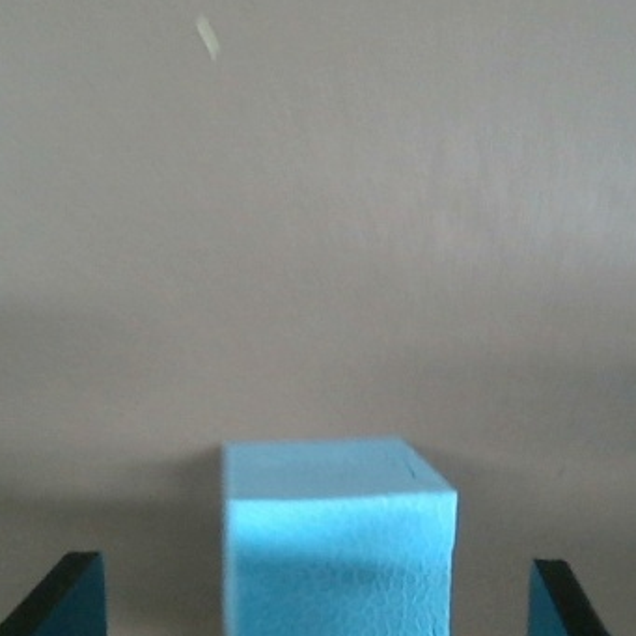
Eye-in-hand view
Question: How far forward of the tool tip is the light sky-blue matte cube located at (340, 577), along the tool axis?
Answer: 0.7 cm

